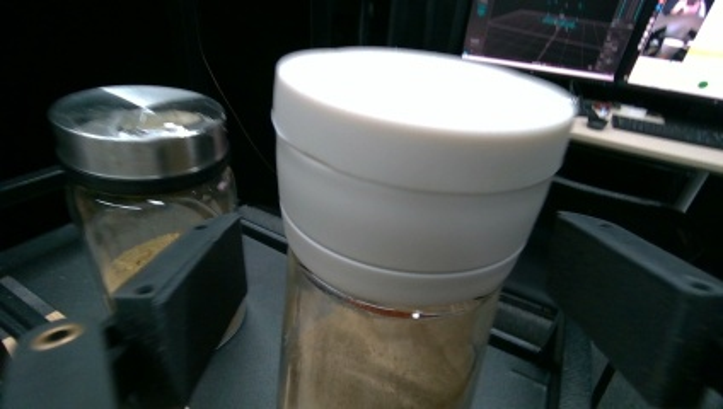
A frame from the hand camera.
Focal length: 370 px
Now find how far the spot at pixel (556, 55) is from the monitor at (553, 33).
9.0 cm
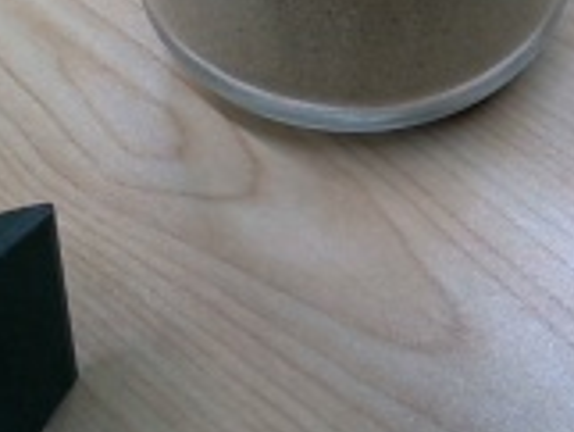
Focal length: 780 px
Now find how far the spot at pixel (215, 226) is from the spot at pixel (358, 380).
2.7 cm
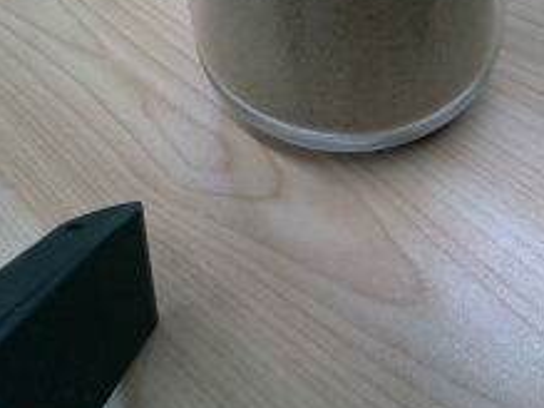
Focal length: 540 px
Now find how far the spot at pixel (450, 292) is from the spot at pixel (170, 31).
9.0 cm
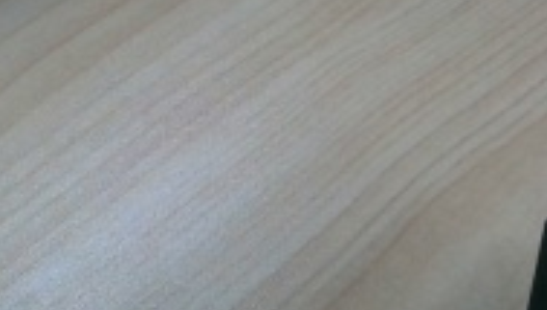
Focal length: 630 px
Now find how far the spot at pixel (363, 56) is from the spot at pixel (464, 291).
5.0 cm
